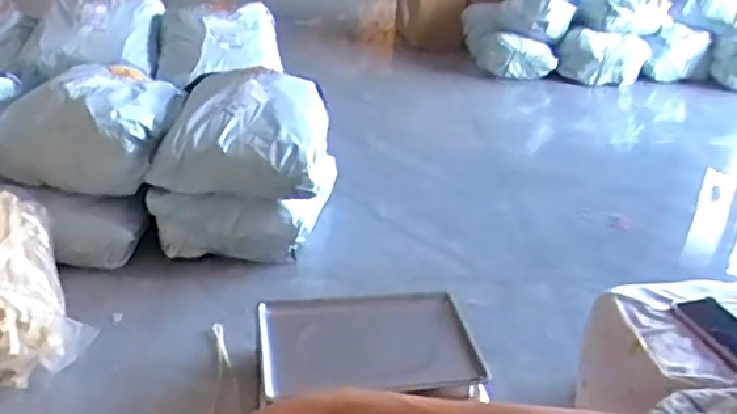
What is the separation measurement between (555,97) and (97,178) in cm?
156.1

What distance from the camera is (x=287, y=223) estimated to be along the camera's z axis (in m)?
1.493

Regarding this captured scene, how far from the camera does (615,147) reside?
2419 millimetres

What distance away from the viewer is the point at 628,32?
2501mm

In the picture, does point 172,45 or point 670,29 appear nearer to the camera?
point 172,45

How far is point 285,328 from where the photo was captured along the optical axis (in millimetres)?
1209

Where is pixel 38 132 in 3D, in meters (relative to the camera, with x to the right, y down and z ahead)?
(-0.648, -0.145, 1.472)

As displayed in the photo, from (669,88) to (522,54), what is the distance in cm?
49.8

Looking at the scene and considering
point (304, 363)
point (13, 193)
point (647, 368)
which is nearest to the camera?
point (647, 368)

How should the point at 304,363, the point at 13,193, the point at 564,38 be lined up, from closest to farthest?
the point at 304,363 < the point at 13,193 < the point at 564,38

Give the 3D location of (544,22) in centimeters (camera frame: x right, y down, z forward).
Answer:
(58.5, -61.1, 248.9)

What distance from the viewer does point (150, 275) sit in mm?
1474

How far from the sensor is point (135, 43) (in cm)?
182.0

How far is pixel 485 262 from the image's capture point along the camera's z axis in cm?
157.7

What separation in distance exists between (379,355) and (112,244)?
0.625 metres

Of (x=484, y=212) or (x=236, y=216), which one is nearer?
(x=236, y=216)

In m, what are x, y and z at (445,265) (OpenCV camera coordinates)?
(0.161, 0.123, 1.576)

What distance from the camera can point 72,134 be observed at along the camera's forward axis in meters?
1.463

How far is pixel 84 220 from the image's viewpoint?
4.709ft

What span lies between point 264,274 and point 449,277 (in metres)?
0.375

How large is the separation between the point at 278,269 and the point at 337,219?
0.264 m

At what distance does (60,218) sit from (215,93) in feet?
1.322

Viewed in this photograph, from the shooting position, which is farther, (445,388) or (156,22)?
(156,22)
